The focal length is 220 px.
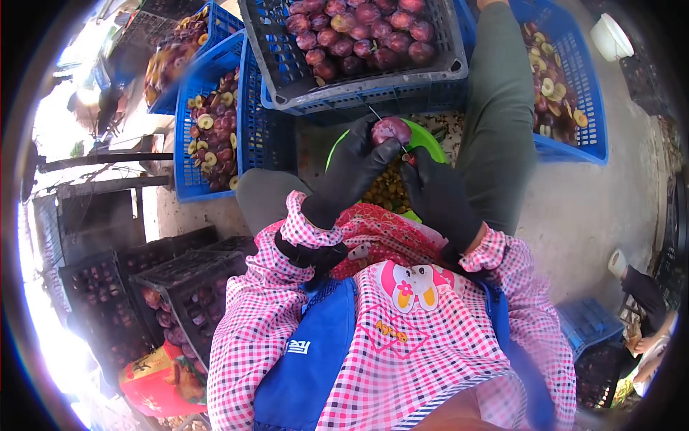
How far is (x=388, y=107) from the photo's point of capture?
55.3 cm

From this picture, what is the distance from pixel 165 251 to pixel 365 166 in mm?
921

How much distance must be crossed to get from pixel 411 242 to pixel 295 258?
188mm

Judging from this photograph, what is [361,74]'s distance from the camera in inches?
17.08

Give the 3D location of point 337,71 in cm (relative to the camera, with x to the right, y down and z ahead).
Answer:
(-4.1, -36.0, 44.1)

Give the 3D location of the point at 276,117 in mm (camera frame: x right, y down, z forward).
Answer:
(-281, -370, 691)

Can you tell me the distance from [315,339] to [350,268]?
19.8 cm

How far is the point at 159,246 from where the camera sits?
0.647 meters

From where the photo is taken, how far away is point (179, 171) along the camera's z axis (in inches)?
23.30

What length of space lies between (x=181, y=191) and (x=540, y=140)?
1.117 m

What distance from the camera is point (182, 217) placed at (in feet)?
3.335

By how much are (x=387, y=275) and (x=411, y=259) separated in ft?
0.263

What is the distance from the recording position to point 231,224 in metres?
0.918

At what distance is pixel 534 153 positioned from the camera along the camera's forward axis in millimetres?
250

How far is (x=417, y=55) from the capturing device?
0.364 meters

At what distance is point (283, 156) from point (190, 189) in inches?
14.86

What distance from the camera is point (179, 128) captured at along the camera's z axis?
566mm

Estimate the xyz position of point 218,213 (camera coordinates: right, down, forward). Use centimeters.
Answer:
(-66.1, -3.8, 92.3)
